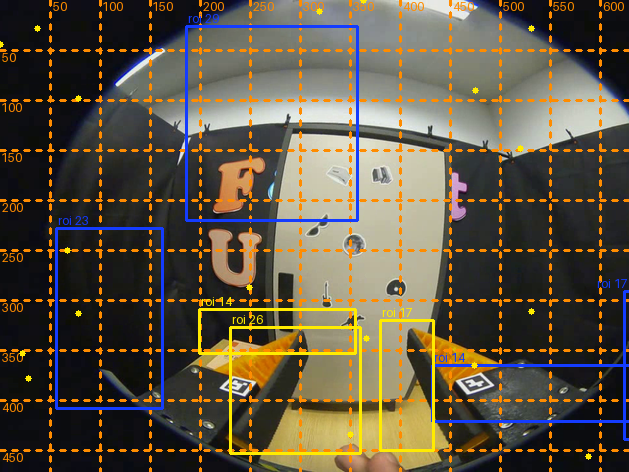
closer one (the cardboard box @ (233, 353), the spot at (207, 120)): The cardboard box @ (233, 353)
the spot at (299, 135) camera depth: 445 mm
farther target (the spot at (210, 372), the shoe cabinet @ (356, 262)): The shoe cabinet @ (356, 262)
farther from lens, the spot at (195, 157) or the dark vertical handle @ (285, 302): The spot at (195, 157)
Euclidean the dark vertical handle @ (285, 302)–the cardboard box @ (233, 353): 548 mm
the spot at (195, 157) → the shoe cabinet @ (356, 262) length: 1212 mm
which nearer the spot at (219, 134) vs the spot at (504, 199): The spot at (504, 199)
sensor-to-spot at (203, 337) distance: 998 mm
